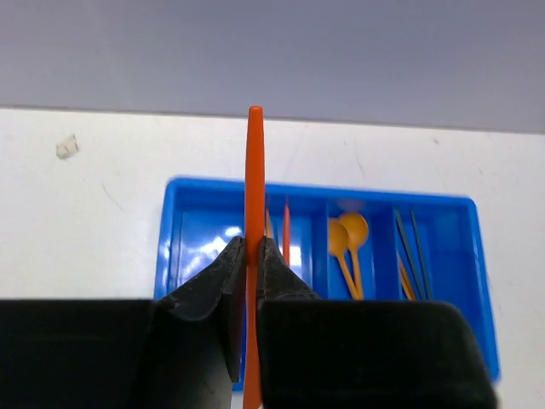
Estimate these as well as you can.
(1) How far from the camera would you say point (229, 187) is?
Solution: About 13.3 in
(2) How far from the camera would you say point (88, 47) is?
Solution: About 12.5 in
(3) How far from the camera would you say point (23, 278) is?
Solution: About 14.2 in
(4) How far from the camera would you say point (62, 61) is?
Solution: About 13.2 in
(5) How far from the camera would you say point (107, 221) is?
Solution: About 15.4 in
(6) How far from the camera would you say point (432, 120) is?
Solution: About 19.0 in
